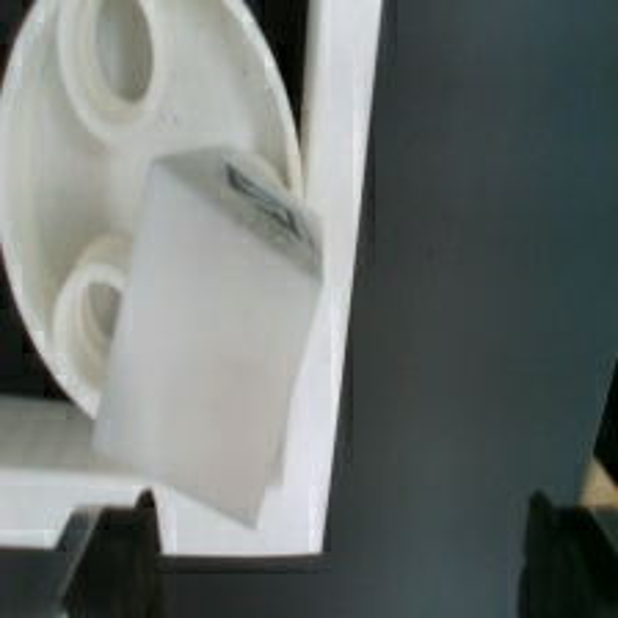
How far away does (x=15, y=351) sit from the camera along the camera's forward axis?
0.186 m

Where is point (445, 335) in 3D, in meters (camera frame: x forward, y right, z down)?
(0.215, 0.065, 0.009)

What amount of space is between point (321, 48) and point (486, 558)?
0.192 m

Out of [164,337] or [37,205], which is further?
[37,205]

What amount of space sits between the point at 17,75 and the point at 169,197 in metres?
0.092

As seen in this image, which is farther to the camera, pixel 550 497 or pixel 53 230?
pixel 550 497

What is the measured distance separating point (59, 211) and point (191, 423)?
4.09 inches

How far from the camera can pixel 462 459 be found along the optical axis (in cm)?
23.3

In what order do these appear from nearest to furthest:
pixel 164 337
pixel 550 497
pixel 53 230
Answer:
pixel 164 337
pixel 53 230
pixel 550 497

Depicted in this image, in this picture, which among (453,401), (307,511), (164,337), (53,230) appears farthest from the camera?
(453,401)

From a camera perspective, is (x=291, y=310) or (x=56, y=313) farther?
(x=56, y=313)

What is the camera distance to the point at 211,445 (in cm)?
9.5

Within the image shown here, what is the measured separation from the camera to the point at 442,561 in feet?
0.805

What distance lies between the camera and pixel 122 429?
9.0 cm

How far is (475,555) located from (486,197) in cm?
11.8

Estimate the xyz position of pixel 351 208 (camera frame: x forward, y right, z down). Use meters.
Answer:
(0.161, 0.014, -0.020)

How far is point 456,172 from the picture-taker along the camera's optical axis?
198mm

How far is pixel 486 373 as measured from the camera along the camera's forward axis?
224 mm

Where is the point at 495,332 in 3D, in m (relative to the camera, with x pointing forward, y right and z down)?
(0.219, 0.091, 0.008)

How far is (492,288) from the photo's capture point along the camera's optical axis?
8.42 inches

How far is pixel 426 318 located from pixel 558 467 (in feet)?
0.327

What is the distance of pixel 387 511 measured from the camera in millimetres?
232

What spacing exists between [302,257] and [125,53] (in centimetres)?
10.1
